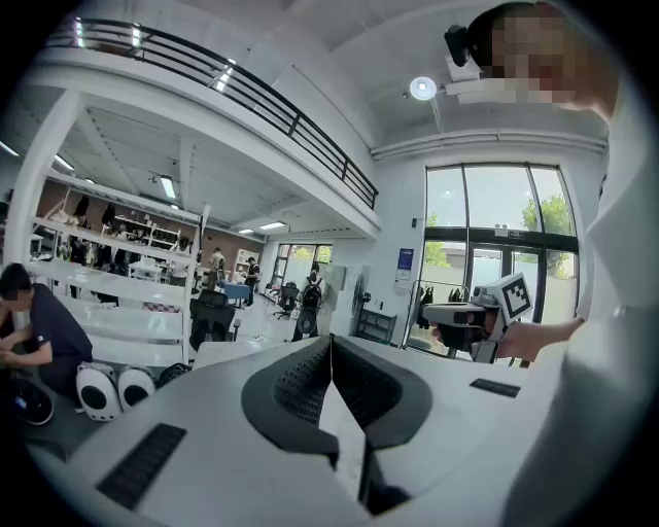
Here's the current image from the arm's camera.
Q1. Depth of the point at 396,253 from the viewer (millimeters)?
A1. About 3698mm from the camera.

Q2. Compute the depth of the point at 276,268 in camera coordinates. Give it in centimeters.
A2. Estimated at 633.1cm.

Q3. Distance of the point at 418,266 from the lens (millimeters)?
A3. Maybe 3356mm.

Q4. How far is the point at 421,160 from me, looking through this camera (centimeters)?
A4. 365.3cm from the camera.

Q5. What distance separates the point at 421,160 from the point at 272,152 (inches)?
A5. The distance is about 163.1in.

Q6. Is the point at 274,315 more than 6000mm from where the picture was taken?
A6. nope

